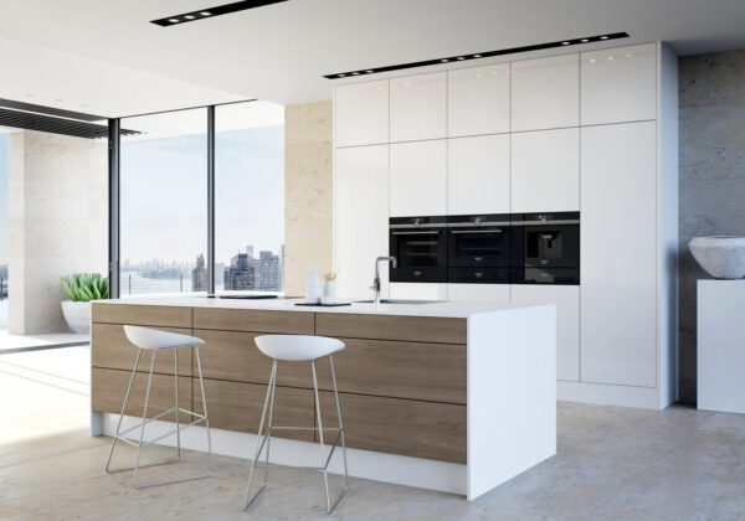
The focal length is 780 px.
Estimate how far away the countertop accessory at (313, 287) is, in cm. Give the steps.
Opposite edges: (315, 271), (313, 303)
Actual size ≈ 18.3 cm
Size in pixels = √((315 − 313)² + (303 − 271)²) = 32 px
Depth = focal length × actual size / size in pixels = 780 × 18.3 / 32 = 446.1 cm
